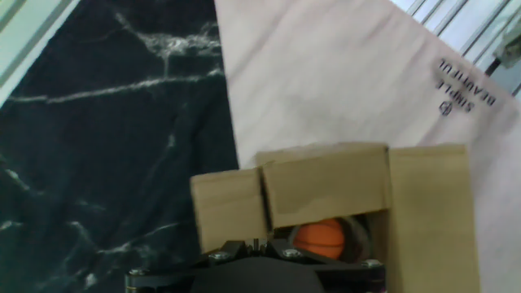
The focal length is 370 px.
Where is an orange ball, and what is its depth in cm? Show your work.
Pixel: (319, 238)
Opposite edges: (299, 227), (343, 242)
Size in the image = sqrt((343 - 299)^2 + (242 - 227)^2) = 46 px
Actual size ≈ 5.1 cm
Depth = focal length * actual size / size in the image = 370 * 5.1 / 46 = 41.0 cm
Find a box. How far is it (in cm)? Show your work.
Pixel: (313, 183)
Opposite edges: (196, 217), (473, 217)
Size in the image = 473 - 196 = 277 px
Actual size ≈ 21.3 cm
Depth = focal length * actual size / size in the image = 370 * 21.3 / 277 = 28.5 cm
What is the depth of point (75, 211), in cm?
43.5
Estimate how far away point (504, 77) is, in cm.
45.2
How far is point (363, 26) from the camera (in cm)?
44.0
